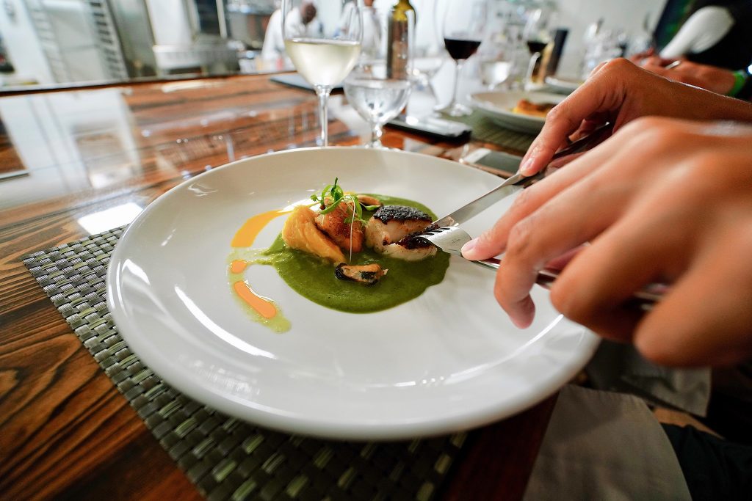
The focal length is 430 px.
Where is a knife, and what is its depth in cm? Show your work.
Location: (521, 181)
Edge pixels: (433, 226), (612, 127)
Size in pixels = sqrt((612 - 433)**2 + (226 - 127)**2) = 205 px
True size ~ 12.0 cm
Distance from the camera = focal length * true size / size in pixels = 430 * 12.0 / 205 = 25.2 cm
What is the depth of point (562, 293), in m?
0.140
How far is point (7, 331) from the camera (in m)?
0.184
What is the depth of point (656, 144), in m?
0.134
